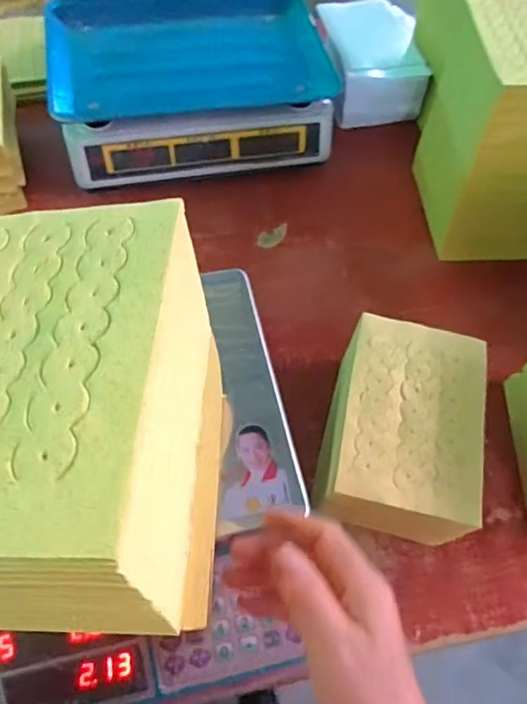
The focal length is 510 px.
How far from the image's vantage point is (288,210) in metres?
0.641

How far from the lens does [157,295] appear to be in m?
0.208

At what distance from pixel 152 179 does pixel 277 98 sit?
178 millimetres

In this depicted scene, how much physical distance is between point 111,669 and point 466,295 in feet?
1.635

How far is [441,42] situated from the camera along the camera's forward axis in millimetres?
606

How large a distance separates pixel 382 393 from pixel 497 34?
1.225 feet

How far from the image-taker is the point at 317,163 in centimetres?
65.0

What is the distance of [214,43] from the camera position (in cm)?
64.1

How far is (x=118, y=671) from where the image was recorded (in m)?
0.364

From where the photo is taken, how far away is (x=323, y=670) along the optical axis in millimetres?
261

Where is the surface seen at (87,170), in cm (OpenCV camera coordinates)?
(-20.4, -21.1, 59.4)

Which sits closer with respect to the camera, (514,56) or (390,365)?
(390,365)

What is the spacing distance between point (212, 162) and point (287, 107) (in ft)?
0.361

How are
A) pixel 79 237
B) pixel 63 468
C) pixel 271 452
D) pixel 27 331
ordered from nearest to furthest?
pixel 63 468, pixel 27 331, pixel 79 237, pixel 271 452

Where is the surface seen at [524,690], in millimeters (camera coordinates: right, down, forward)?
(571, 739, 1126)

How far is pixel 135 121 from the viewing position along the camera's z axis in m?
0.584

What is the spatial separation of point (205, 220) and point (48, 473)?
1.615 feet

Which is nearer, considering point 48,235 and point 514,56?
point 48,235

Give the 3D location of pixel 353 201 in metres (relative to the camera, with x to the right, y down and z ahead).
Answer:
(0.113, -0.189, 0.641)

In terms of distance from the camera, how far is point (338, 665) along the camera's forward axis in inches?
10.12

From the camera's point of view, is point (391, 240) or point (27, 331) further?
point (391, 240)

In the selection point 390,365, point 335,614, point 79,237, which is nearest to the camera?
point 79,237

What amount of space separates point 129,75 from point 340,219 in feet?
0.990
